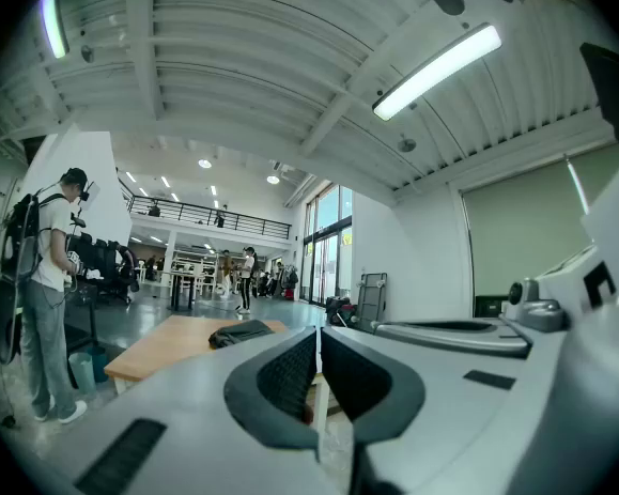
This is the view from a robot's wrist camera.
Query: Locate any bag and estimate the distance from the camera (meters).
Result: (241,334), 0.96 meters
